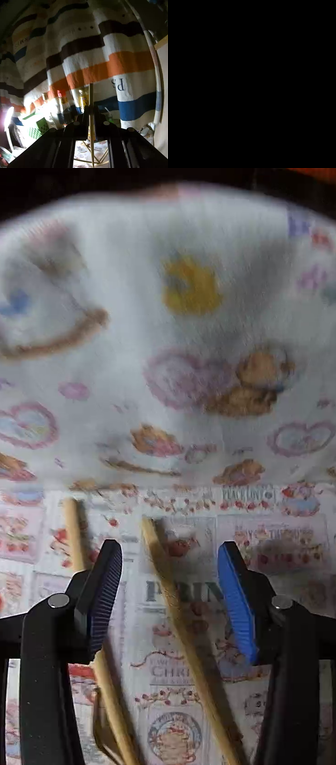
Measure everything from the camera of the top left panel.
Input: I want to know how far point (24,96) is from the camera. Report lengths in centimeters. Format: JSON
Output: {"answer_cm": 37.8}
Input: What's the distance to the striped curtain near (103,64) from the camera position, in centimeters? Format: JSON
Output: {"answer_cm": 29.6}
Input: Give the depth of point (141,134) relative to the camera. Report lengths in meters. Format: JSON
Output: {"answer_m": 0.208}
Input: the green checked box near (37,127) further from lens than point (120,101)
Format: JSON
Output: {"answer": true}
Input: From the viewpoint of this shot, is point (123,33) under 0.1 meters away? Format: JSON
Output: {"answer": false}
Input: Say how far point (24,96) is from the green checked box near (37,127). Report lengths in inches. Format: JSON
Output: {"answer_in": 8.2}
